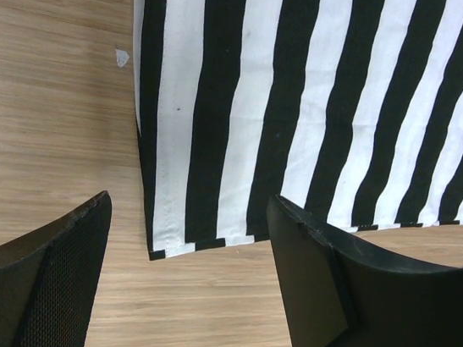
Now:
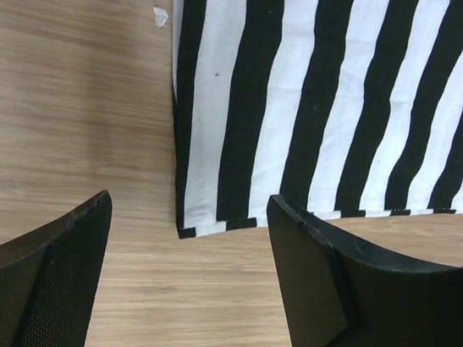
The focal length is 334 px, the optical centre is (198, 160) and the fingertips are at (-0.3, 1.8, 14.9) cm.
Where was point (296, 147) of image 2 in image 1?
[261, 172]
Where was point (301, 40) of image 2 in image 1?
[260, 73]
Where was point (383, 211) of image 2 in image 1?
[350, 227]
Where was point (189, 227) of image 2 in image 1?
[158, 250]
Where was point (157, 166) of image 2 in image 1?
[125, 194]
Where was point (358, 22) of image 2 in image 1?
[317, 54]
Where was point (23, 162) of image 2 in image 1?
out of view
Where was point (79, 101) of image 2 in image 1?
[48, 138]
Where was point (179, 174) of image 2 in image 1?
[147, 201]
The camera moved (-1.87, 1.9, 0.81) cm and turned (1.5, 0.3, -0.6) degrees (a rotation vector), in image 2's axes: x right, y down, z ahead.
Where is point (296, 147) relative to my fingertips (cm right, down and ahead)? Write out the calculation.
Same point in image 1: (261, 172)
Lens distortion: small
Without the rotation = (261, 172) rotated by (-1.5, -0.3, 0.6) degrees = (259, 181)
Disparity in x = 259 - 296 = -37 px
Pixels from centre = 259 - 198 = 61 px
Depth = (focal length × move right - pixels from centre × move ahead) / disparity = (334 × (-1.87) - 61 × 0.81) / (-37) = (-624.58 - 49.41) / (-37) = -673.99 / (-37) = 18.2 cm
Right of the camera = (x - centre x) × depth / focal length = (296 - 198) × 18.2 / 334 = 5.3 cm
Down from the camera = (y - centre y) × depth / focal length = (147 - 160) × 18.2 / 334 = -0.7 cm
From the fingertips = (right, down, depth) - fingertips = (5.3, -0.7, 18.2) - (-0.3, 1.8, 14.9) = (5.6, -2.5, 3.3) cm
Would the fingertips close on that exact spot? no
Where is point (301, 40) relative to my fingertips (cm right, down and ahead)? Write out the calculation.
Same point in image 1: (260, 73)
Lens distortion: small
Without the rotation = (260, 73) rotated by (-1.5, -0.3, 0.6) degrees = (259, 83)
Disparity in y = 83 - 40 = 43 px
Pixels from centre = 83 - 160 = -77 px
Depth = (focal length × move down - pixels from centre × move ahead) / disparity = (334 × 1.9 - (-77) × 0.81) / 43 = (634.6 - (-62.37)) / 43 = 696.97 / 43 = 16.2 cm
Right of the camera = (x - centre x) × depth / focal length = (301 - 198) × 16.2 / 334 = 5.0 cm
Down from the camera = (y - centre y) × depth / focal length = (40 - 160) × 16.2 / 334 = -5.8 cm
From the fingertips = (right, down, depth) - fingertips = (5.0, -5.8, 16.2) - (-0.3, 1.8, 14.9) = (5.3, -7.6, 1.3) cm
Would the fingertips close on that exact spot? no
